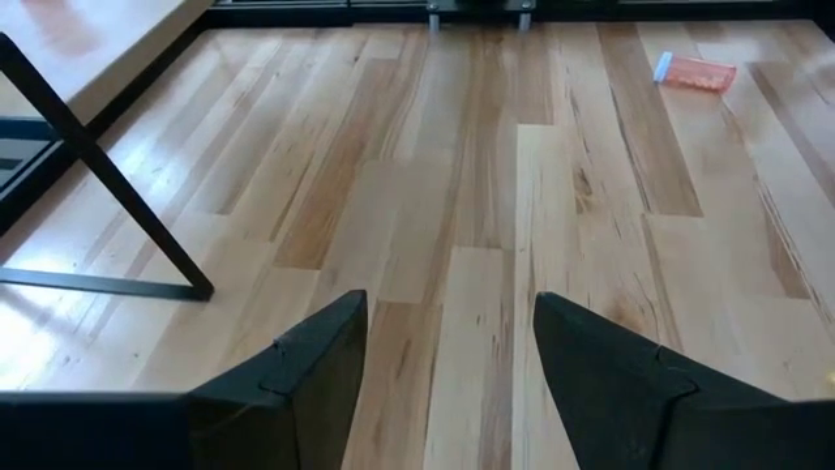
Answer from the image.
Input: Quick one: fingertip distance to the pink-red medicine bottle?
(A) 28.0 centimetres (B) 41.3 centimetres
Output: (B) 41.3 centimetres
